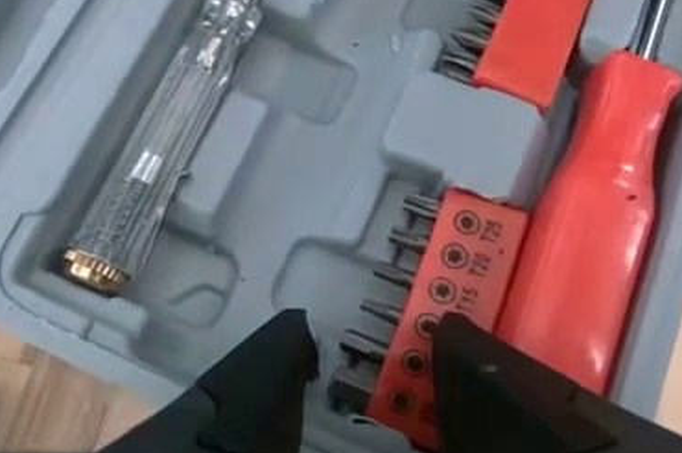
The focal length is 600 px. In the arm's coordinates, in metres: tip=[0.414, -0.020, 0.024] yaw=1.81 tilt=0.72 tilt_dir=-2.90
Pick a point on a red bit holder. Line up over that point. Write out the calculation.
Red bit holder: pixel (474, 255)
Spot straight below the gripper: (374, 342)
Error right in the image ≈ 0.019 m
Error up in the image ≈ 0.015 m
Image right, in the arm's axes = (cos(yaw), sin(yaw)) = (cos(1.81), sin(1.81)) = (-0.237, 0.972)
Image up, in the arm's axes = (-sin(yaw), cos(yaw)) = (-0.972, -0.237)
Move = error right × image right + error up × image up = 0.019 × (-0.237, 0.972) + 0.015 × (-0.972, -0.237) = (-0.019, 0.015) m
New position = tip + move = (0.414, -0.020) + (-0.019, 0.015) = (0.395, -0.005) m
Distance to move = √((-0.019)² + 0.015²) = 0.024 m
Lined up before the move (within 0.02 m)? 0.024 ≥ 0.02, so no
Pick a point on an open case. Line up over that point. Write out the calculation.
Open case: pixel (277, 140)
Spot straight below the gripper: (374, 342)
Error right in the image ≈ -0.019 m
Error up in the image ≈ 0.045 m
Image right, in the arm's axes = (cos(yaw), sin(yaw)) = (cos(1.81), sin(1.81)) = (-0.237, 0.972)
Image up, in the arm's axes = (-sin(yaw), cos(yaw)) = (-0.972, -0.237)
Move = error right × image right + error up × image up = -0.019 × (-0.237, 0.972) + 0.045 × (-0.972, -0.237) = (-0.039, -0.029) m
New position = tip + move = (0.414, -0.020) + (-0.039, -0.029) = (0.375, -0.049) m
Distance to move = √((-0.039)² + (-0.029)²) = 0.049 m
Lined up before the move (within 0.02 m)? 0.049 ≥ 0.02, so no
